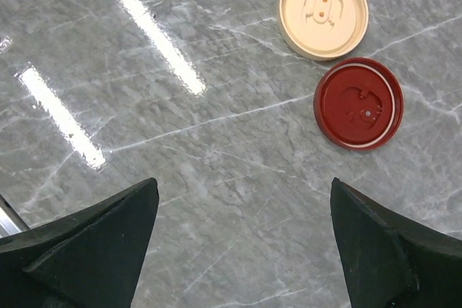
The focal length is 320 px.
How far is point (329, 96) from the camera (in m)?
0.400
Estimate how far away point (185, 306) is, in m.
0.374
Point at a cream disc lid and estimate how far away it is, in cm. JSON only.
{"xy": [323, 14], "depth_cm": 40.4}
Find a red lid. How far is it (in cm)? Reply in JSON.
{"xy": [358, 105], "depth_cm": 41.0}
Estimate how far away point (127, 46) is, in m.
0.368
